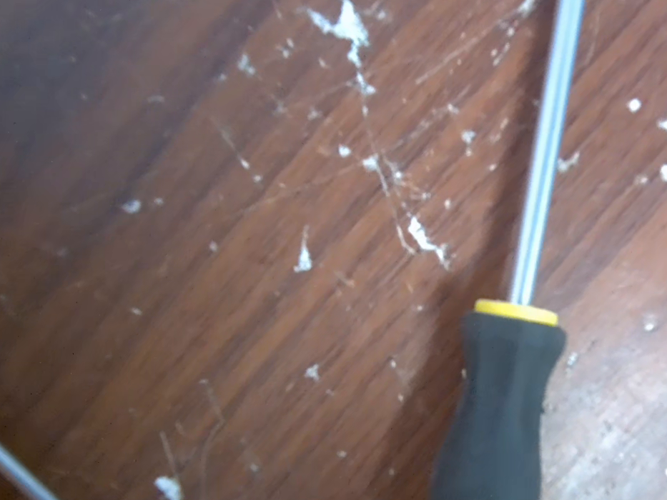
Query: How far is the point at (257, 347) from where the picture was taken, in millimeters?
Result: That's 94 millimeters.
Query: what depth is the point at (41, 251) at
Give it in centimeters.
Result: Depth: 10.0 centimeters.
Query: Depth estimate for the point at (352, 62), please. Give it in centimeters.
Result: 9.4 centimeters from the camera.
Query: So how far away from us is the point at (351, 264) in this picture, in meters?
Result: 0.092 meters from the camera.
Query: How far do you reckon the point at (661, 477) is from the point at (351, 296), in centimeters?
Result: 7.1 centimeters or so.
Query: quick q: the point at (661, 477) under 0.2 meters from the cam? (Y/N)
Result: Y
